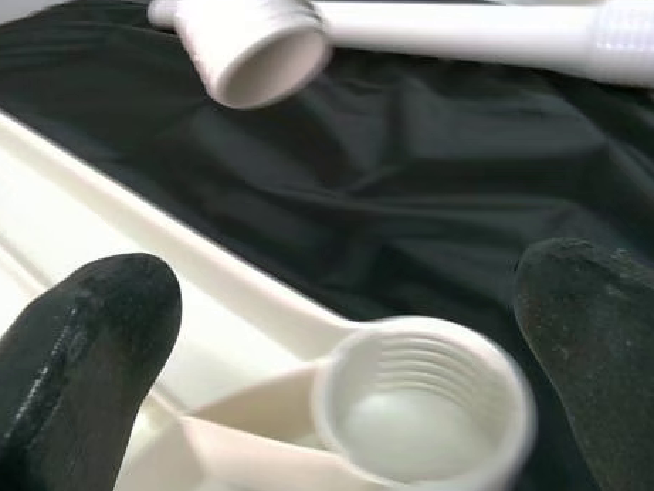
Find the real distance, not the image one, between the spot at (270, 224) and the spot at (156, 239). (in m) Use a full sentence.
The direct distance between the spot at (270, 224) and the spot at (156, 239) works out to 0.058 m.
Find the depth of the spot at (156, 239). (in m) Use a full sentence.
The spot at (156, 239) lies at roughly 0.241 m from the camera.
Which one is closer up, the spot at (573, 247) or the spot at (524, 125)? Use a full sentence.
Depth-wise, of the spot at (573, 247) and the spot at (524, 125), the nearer is the spot at (573, 247).
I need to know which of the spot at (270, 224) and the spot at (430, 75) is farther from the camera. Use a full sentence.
For the spot at (270, 224) versus the spot at (430, 75), the deeper object is the spot at (430, 75).
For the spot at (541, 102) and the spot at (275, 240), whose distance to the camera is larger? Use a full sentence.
For the spot at (541, 102) versus the spot at (275, 240), the deeper object is the spot at (541, 102).
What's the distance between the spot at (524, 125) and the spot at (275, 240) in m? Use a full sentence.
Measured in 3D, the distance from the spot at (524, 125) to the spot at (275, 240) is 0.164 m.
